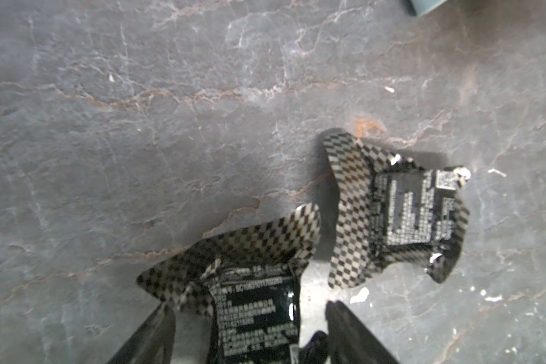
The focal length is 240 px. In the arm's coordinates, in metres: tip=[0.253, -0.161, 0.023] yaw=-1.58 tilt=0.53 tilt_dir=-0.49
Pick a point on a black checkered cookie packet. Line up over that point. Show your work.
Black checkered cookie packet: at (281, 240)
Spot straight below the gripper: (249, 311)
Error right in the image ≈ 0.015 m
Error up in the image ≈ 0.024 m
Image right, in the arm's axes = (cos(yaw), sin(yaw)) = (cos(-1.58), sin(-1.58)) = (-0.009, -1.000)
Image up, in the arm's axes = (-sin(yaw), cos(yaw)) = (1.000, -0.009)
Move = error right * image right + error up * image up = 0.015 * (-0.009, -1.000) + 0.024 * (1.000, -0.009) = (0.024, -0.015) m
New position = tip + move = (0.253, -0.161) + (0.024, -0.015) = (0.277, -0.176) m
Length of the move = sqrt(0.024^2 + (-0.015)^2) = 0.028 m
Lined up to begin with (within 0.02 m)? 0.028 >= 0.02, so no
